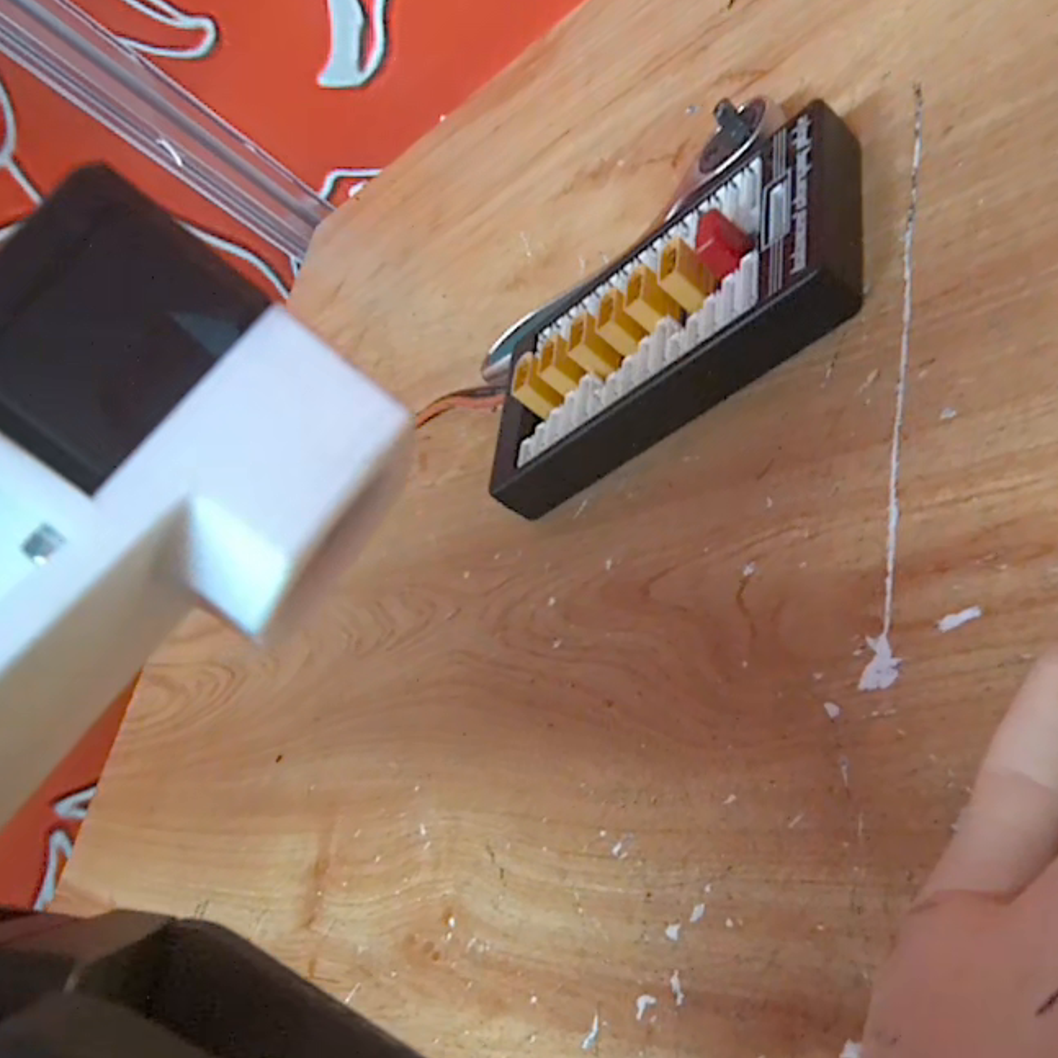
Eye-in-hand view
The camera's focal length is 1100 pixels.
the black connector board at <736, 285> depth estimate	12.3 in.
the black connector board at <736, 285> size along longest axis	5.8 in.
